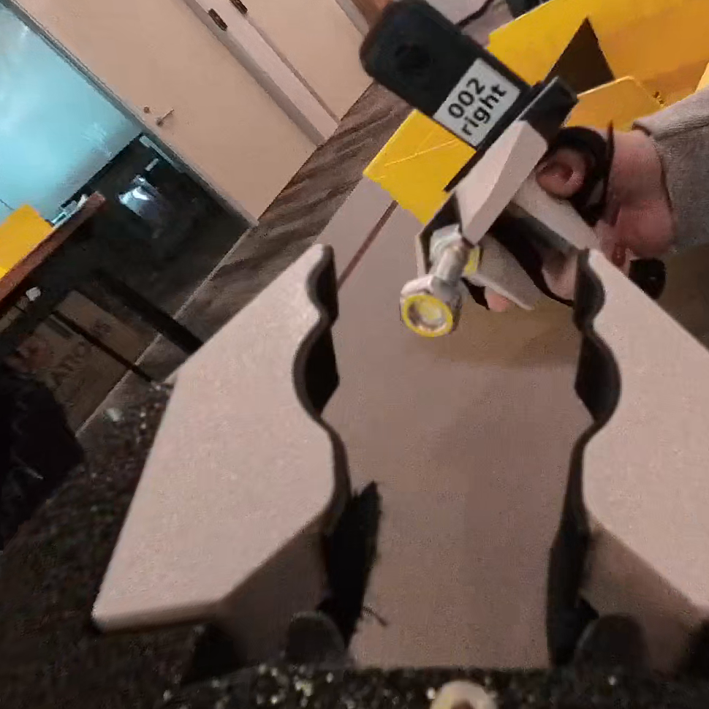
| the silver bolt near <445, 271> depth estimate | 17.2 centimeters |
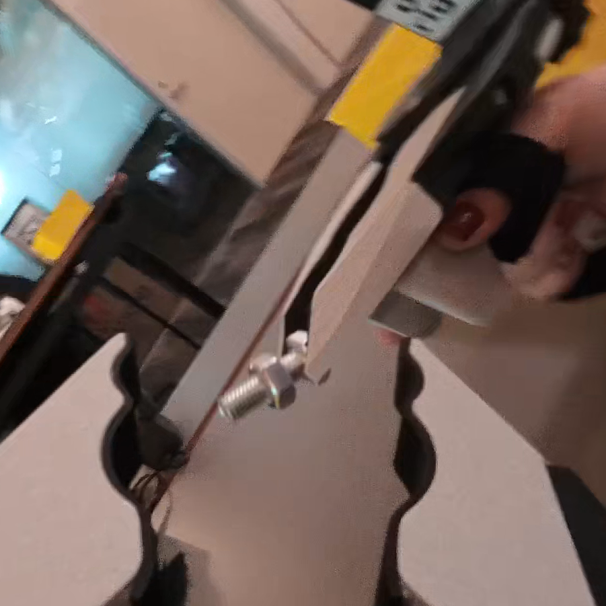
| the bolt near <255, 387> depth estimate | 17.2 centimeters |
